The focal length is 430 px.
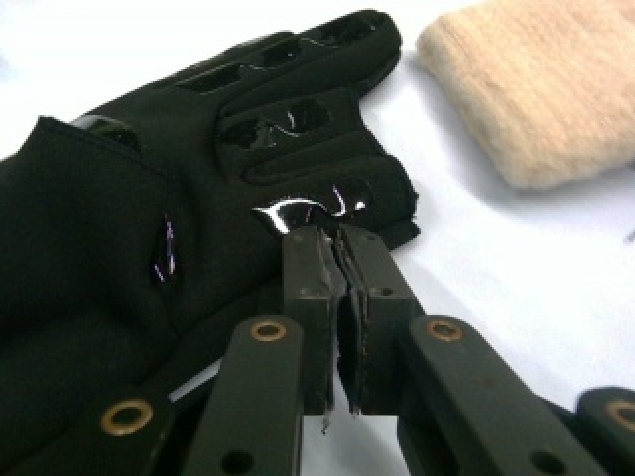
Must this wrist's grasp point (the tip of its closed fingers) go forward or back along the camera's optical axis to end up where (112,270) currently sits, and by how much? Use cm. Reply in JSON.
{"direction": "back", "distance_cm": 1.9}

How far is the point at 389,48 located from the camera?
0.149 m

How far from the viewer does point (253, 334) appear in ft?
0.220

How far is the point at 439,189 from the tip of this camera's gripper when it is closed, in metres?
0.045

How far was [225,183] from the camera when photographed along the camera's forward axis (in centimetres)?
10.6

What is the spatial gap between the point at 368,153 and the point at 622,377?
0.268 feet

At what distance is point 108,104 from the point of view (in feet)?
0.451

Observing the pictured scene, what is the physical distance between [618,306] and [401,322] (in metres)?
0.075

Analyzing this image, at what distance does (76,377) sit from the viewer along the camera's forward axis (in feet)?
0.291

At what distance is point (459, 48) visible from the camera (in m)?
0.135

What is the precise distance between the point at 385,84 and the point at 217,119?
0.066m

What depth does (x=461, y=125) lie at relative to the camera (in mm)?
144

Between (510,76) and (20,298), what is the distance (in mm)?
140

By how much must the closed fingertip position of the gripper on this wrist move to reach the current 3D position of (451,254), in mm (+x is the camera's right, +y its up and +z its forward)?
(35, 2, 9)

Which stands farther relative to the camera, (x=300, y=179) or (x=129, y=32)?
(x=129, y=32)

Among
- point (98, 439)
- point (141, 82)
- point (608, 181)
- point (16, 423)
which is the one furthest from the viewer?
point (141, 82)

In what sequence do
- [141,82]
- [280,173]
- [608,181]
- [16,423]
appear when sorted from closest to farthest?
[16,423]
[280,173]
[608,181]
[141,82]

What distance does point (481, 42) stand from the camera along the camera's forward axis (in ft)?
0.440

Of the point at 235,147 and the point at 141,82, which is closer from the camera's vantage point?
the point at 235,147

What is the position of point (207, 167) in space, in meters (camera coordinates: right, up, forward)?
(-0.028, 0.018, 0.108)

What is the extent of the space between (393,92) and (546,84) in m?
0.048

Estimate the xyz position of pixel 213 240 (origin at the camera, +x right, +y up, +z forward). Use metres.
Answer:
(-0.024, -0.001, 0.098)

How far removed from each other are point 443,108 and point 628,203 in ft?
0.199

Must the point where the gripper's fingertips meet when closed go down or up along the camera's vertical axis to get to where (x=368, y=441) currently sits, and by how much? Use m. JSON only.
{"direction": "down", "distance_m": 0.040}

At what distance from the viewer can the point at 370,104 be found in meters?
0.149

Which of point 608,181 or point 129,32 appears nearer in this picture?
point 608,181

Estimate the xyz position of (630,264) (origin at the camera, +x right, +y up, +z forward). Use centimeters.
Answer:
(8.3, -0.7, 12.0)
